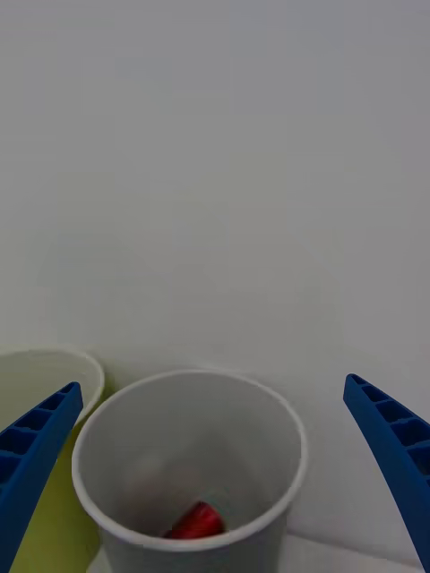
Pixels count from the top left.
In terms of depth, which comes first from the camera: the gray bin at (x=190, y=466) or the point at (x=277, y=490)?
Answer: the point at (x=277, y=490)
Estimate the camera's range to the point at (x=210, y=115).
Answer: 33.4 cm
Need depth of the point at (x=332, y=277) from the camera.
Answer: 34.5 cm
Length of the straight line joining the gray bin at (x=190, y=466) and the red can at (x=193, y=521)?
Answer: 5.8 cm
